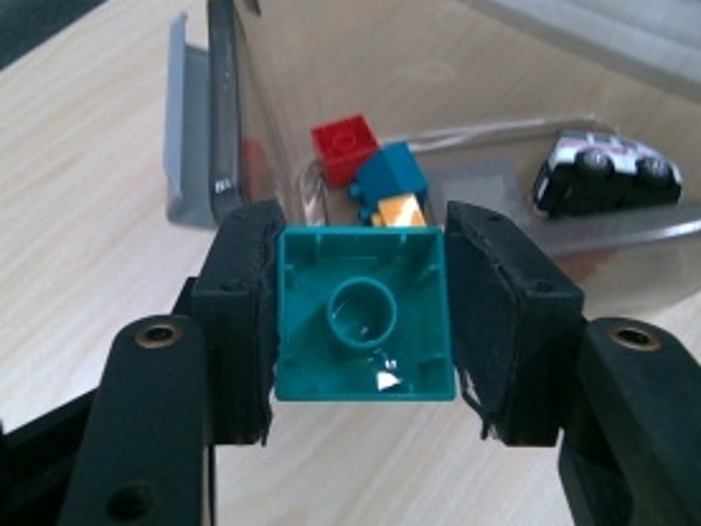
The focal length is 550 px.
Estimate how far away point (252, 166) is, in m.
0.205
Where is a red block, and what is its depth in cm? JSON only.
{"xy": [346, 143], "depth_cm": 31.4}
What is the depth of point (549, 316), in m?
0.074
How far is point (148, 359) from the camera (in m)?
0.066
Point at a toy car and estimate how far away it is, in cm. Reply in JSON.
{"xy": [605, 174], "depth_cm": 26.5}
